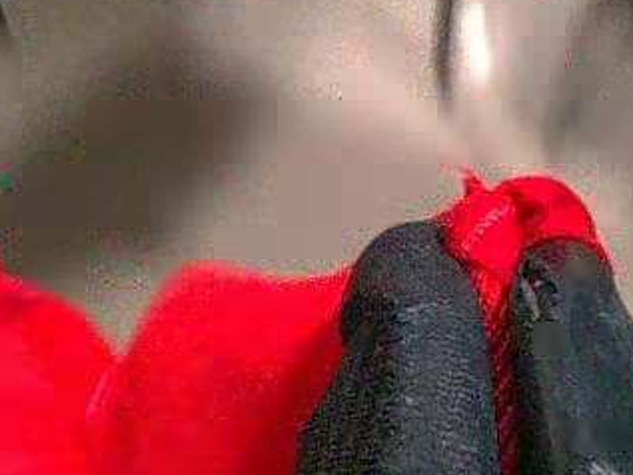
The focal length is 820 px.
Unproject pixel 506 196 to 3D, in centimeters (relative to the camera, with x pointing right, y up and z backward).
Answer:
(2.1, 0.5, -9.0)

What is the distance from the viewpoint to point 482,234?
0.263 feet

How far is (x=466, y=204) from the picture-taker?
0.09 m

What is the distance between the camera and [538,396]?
6.4 cm

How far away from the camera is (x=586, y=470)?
0.06m

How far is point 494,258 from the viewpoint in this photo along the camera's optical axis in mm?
79

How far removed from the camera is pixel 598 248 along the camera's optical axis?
8.5 centimetres

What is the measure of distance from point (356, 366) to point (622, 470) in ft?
0.08

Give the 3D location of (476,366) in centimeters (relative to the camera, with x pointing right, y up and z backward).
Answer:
(1.3, -1.1, -6.7)

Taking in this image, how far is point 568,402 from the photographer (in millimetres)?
61

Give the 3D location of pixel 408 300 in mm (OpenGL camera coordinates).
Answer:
(8, -5, -71)

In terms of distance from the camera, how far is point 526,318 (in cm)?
7.2

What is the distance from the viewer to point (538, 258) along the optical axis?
0.08 m
